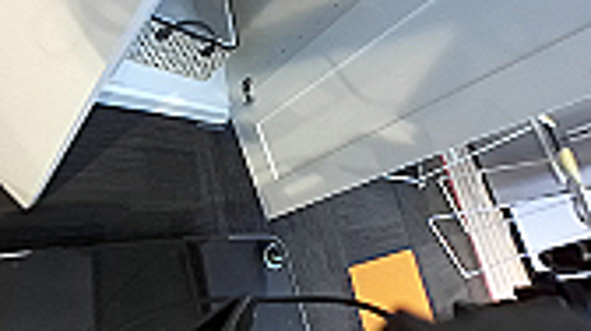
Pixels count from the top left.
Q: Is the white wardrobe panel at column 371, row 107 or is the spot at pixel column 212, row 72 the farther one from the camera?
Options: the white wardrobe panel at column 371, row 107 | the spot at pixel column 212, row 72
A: the spot at pixel column 212, row 72
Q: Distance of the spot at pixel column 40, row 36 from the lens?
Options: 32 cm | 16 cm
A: 32 cm
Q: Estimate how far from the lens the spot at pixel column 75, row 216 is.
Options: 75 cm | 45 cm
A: 75 cm
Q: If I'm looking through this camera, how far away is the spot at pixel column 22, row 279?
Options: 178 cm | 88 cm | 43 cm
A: 43 cm
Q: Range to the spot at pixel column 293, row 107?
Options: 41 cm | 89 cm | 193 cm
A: 89 cm
